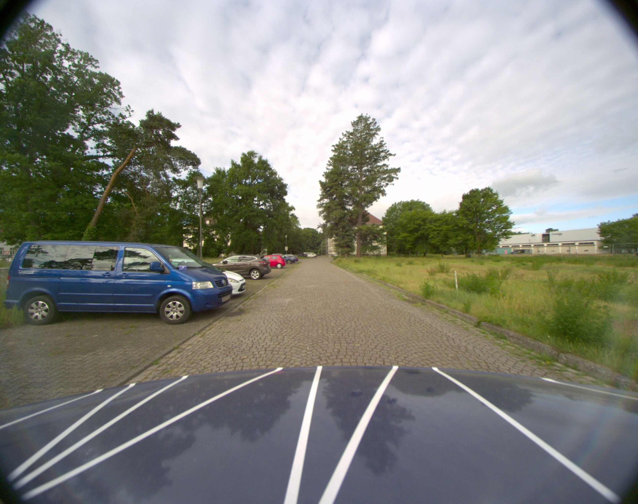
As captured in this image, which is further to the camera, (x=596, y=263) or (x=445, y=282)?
(x=596, y=263)

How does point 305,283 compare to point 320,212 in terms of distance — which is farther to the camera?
point 320,212

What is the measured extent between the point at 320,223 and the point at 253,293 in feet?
140

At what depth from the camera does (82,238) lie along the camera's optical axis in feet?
94.7

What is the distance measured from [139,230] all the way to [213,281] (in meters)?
29.4

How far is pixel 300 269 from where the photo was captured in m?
22.4

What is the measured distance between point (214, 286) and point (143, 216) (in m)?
29.9

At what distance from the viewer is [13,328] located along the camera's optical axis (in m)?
5.04

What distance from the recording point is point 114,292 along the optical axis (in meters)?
5.06

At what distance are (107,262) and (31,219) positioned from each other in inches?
1274

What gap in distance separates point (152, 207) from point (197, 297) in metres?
30.9

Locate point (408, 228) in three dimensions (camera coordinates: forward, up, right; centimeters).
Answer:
(5068, 596, 2000)

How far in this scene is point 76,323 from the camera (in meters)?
5.70

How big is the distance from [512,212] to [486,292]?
3617cm

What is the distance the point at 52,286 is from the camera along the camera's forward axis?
507cm

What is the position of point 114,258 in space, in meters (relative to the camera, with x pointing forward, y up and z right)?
(5.17, -0.08, -4.75)

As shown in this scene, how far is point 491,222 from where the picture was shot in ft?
124

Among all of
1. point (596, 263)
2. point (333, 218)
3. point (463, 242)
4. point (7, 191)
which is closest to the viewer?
point (596, 263)

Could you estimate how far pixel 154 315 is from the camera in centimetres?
519

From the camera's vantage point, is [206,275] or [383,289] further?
[383,289]

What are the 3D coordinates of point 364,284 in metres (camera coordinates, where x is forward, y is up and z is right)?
(11.57, -1.57, 2.27)

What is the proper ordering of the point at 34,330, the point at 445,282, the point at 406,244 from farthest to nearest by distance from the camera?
1. the point at 406,244
2. the point at 445,282
3. the point at 34,330

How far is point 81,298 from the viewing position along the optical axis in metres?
5.03
